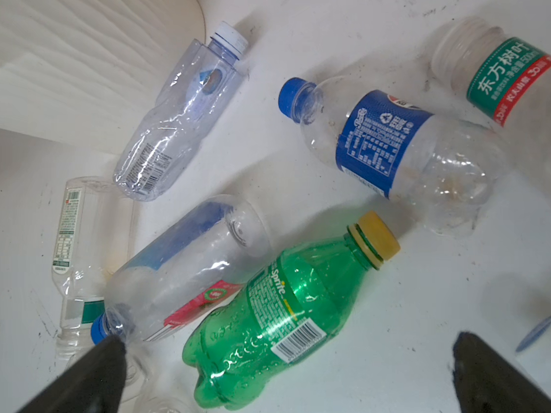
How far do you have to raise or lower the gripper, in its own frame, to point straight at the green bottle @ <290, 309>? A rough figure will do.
down by 7 cm
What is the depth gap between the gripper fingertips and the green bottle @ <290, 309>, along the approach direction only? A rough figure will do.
about 8 cm
